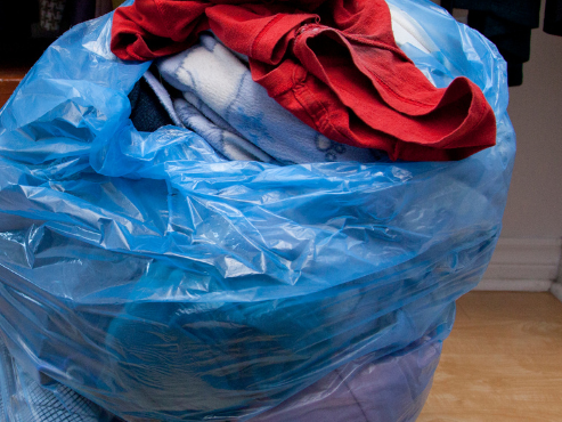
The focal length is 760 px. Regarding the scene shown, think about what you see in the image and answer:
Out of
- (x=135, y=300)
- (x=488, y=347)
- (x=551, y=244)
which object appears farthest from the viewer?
(x=551, y=244)

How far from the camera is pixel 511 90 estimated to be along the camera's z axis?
1428mm

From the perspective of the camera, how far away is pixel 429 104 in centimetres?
60

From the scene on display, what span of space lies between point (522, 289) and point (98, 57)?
104 cm

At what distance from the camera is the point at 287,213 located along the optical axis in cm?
59

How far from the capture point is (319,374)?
60 cm

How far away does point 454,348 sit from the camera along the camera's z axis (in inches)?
48.5

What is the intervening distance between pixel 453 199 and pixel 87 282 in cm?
30

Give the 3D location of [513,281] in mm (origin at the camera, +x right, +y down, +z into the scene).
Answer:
(426, 131, 1504)

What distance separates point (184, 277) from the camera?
571mm

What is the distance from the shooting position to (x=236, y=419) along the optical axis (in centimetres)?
60

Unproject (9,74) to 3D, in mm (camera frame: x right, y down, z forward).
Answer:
(-326, -165, 887)

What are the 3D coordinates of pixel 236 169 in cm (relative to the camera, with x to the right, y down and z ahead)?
(-4, -3, 62)

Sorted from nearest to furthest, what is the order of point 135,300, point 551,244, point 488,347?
point 135,300, point 488,347, point 551,244

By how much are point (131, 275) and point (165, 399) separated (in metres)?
0.10

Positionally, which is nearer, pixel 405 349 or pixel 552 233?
pixel 405 349

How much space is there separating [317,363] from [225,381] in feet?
0.24

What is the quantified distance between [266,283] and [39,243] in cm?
20

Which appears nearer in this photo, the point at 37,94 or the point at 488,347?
the point at 37,94

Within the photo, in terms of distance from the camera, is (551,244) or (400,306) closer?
(400,306)

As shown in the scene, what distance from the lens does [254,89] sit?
0.65 meters

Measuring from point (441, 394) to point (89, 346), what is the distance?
63 cm

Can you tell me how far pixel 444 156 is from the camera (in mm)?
622
